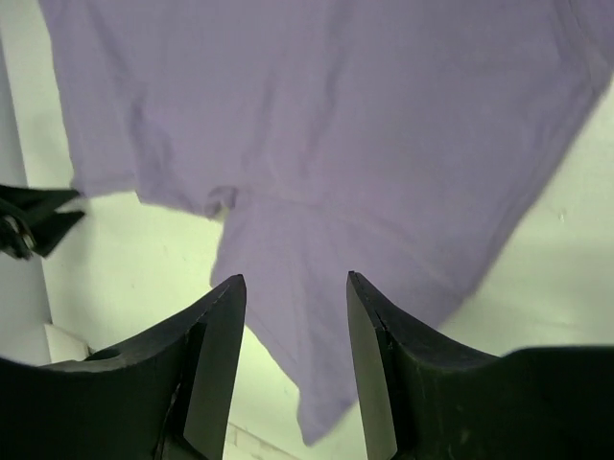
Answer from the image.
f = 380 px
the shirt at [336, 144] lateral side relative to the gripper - right
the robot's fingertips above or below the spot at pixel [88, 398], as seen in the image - above
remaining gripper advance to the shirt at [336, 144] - 14.3 cm
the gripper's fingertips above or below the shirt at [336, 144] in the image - below
